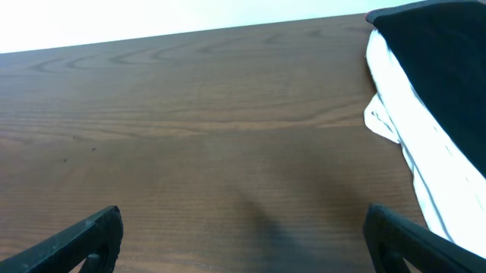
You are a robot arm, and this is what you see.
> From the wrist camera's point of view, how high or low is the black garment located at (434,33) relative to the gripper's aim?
2.3 in up
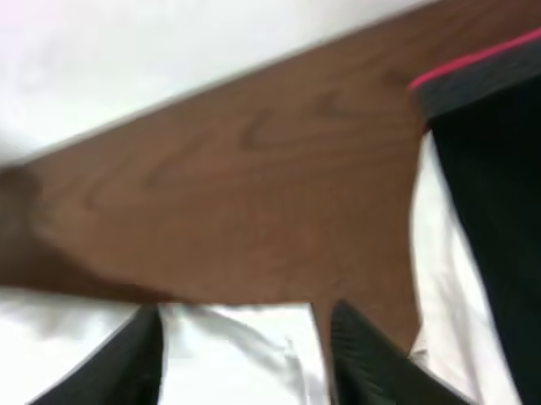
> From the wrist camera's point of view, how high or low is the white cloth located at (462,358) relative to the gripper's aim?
6.2 in down
